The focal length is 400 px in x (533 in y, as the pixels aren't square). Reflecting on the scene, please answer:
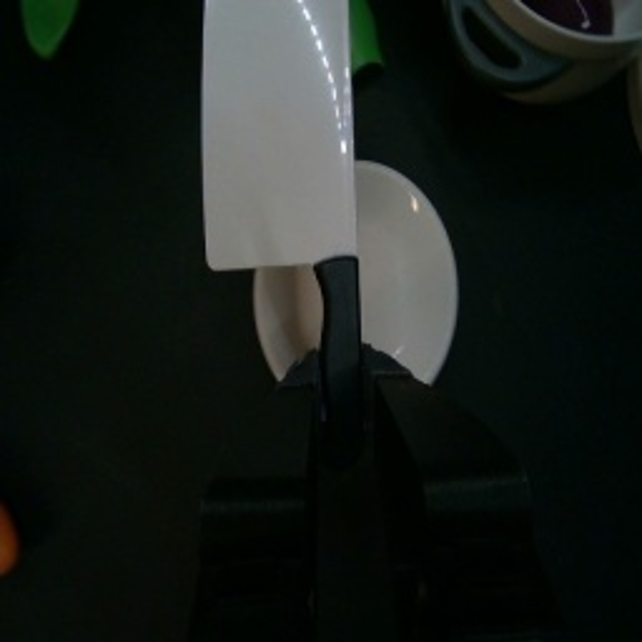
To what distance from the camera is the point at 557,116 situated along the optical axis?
0.215m

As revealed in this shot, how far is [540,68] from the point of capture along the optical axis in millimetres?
171

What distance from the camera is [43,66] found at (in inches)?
9.15
